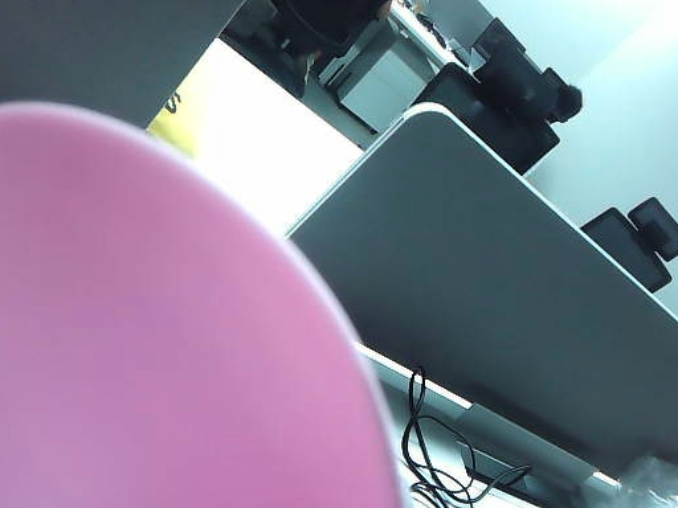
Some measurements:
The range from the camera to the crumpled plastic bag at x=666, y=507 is 1084mm.
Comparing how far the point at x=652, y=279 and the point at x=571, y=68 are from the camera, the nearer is the point at x=652, y=279.
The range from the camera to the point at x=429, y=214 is 711mm.
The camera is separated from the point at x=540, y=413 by 1000mm.
